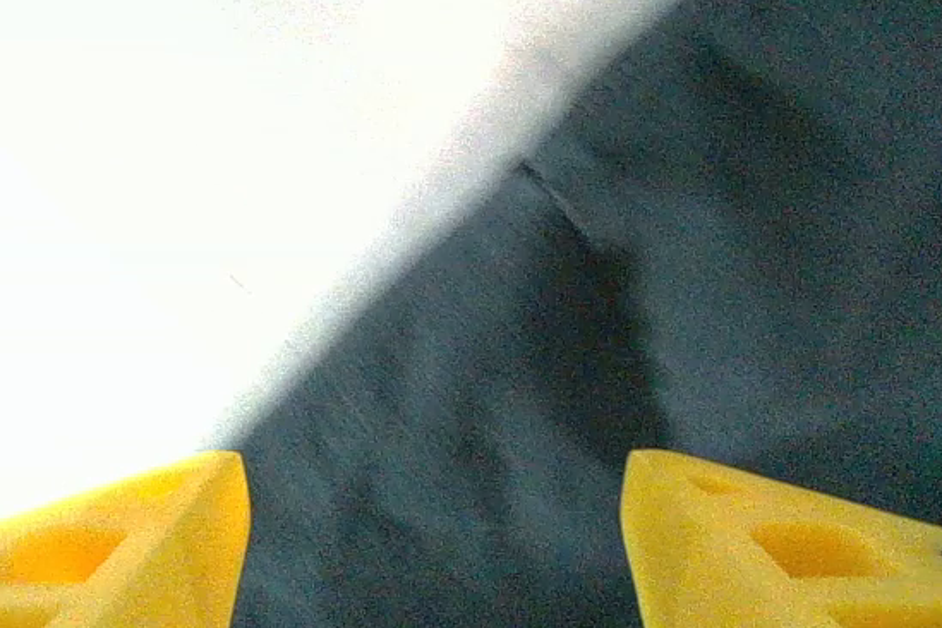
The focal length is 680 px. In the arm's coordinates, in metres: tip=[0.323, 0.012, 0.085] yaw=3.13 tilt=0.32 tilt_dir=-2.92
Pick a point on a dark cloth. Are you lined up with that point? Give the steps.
Dark cloth: at (664, 297)
Going straight down, the gripper lands at: (340, 280)
Gap right in the image ≈ 0.079 m
Gap up in the image ≈ -0.012 m
Image right, in the arm's axes = (cos(yaw), sin(yaw)) = (cos(3.13), sin(3.13)) = (-1.000, 0.012)
Image up, in the arm's axes = (-sin(yaw), cos(yaw)) = (-0.012, -1.000)
Move = gap right × image right + gap up × image up = 0.079 × (-1.000, 0.012) + (-0.012) × (-0.012, -1.000) = (-0.079, 0.013) m
Goal = tip + move = (0.323, 0.012) + (-0.079, 0.013) = (0.244, 0.025) m
Distance to move = √((-0.079)² + 0.013²) = 0.080 m
Lined up (within 0.02 m)? 0.080 ≥ 0.02, so no
